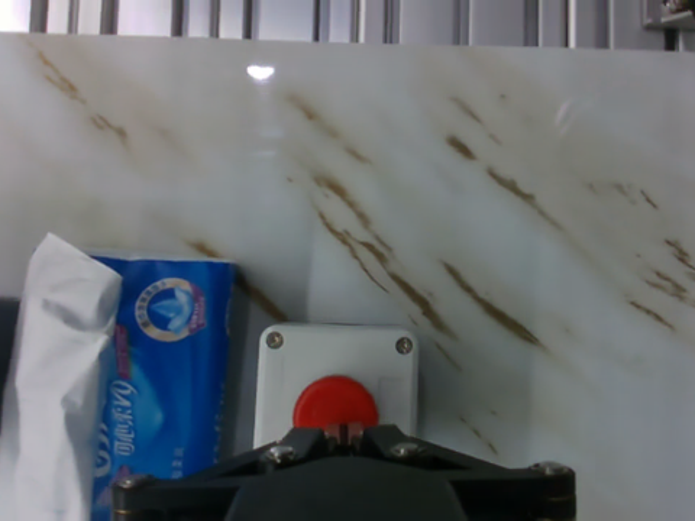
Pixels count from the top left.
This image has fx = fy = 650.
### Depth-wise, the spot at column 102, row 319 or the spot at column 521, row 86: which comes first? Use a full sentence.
Of the spot at column 102, row 319 and the spot at column 521, row 86, the lower depth value goes to the spot at column 102, row 319.

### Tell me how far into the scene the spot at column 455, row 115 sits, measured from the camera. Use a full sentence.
Measured from the camera, the spot at column 455, row 115 is 0.368 m away.

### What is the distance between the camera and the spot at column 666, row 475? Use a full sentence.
The camera is separated from the spot at column 666, row 475 by 0.356 m.

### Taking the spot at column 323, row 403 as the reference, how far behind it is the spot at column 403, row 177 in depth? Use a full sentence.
Behind the spot at column 323, row 403, at a greater camera distance, sits the spot at column 403, row 177, by 0.100 m.

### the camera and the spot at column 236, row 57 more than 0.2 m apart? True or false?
True.

